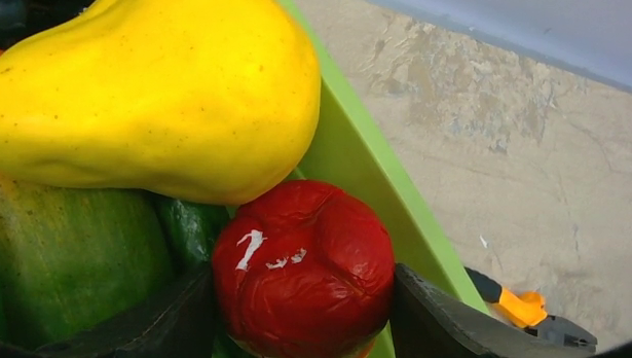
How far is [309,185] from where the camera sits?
0.14 m

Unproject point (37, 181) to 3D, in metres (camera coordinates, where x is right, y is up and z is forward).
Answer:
(-0.067, -0.001, 0.106)

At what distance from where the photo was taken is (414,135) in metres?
0.27

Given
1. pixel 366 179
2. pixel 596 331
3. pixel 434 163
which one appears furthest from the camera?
pixel 596 331

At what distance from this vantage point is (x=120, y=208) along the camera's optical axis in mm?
129

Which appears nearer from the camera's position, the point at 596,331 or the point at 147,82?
the point at 147,82

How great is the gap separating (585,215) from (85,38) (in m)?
0.34

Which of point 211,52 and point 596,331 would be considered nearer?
point 211,52

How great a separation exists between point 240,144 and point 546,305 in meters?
0.25

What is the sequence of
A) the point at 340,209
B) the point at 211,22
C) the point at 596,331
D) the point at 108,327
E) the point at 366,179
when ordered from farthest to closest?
the point at 596,331
the point at 366,179
the point at 340,209
the point at 211,22
the point at 108,327

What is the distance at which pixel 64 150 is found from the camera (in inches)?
3.82

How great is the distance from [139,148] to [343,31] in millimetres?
186

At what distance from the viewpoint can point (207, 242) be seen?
0.15 metres

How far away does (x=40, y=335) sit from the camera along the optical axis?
114mm

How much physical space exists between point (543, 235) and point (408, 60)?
146mm

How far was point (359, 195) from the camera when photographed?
0.16 m

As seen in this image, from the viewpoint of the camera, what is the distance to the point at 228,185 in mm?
118

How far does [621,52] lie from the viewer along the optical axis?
387 millimetres

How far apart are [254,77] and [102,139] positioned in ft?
0.12

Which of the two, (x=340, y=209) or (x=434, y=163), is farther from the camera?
(x=434, y=163)

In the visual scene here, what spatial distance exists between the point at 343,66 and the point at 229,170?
158 millimetres

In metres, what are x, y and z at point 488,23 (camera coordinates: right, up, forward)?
(0.130, 0.117, 0.332)

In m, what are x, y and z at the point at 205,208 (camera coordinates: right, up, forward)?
(-0.038, -0.010, 0.151)
